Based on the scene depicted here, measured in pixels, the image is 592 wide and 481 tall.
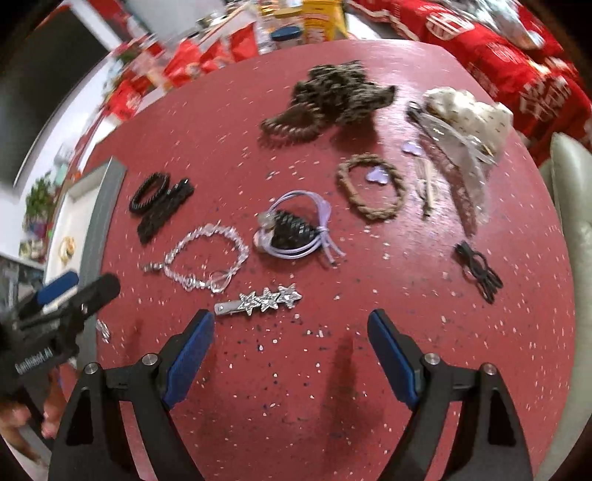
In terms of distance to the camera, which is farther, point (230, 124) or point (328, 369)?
point (230, 124)

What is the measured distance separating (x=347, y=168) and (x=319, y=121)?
2.08 inches

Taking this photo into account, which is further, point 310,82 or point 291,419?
point 310,82

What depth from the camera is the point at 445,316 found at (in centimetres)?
12.6

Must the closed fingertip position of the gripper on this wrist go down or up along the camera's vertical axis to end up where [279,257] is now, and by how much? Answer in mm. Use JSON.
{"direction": "up", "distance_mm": 33}

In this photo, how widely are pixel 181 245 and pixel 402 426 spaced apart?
233 millimetres

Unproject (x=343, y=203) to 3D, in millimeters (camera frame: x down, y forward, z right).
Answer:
(-37, 166, 41)

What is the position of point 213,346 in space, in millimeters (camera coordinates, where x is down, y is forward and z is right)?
(73, 159, -59)

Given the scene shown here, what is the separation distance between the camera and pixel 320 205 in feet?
0.518

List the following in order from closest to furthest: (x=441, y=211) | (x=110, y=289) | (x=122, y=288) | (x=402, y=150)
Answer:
(x=110, y=289), (x=441, y=211), (x=402, y=150), (x=122, y=288)

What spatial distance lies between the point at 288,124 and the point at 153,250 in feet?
0.597

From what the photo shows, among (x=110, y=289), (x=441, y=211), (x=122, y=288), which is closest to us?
(x=110, y=289)

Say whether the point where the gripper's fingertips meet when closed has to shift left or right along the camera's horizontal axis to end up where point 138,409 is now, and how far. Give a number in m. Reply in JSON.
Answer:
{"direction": "left", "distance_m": 0.049}

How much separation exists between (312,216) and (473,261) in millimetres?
129

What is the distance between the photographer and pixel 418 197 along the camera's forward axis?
0.153 m

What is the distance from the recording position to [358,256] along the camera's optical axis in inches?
6.03

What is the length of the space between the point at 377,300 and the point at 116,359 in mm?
273

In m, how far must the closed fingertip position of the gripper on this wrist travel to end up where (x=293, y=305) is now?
0.024

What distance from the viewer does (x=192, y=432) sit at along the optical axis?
0.463ft

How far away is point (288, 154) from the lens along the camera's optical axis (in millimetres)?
191

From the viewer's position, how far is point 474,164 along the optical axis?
11.9cm

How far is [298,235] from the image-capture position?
150 mm

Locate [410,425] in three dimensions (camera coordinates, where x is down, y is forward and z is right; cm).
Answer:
(5.1, 4.5, 3.6)

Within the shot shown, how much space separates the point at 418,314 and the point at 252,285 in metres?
0.121

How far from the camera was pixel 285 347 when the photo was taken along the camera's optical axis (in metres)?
0.148

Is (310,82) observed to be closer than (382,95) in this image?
No

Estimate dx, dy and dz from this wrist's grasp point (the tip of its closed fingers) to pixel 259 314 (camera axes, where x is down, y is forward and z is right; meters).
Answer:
(0.008, 0.029, -0.023)
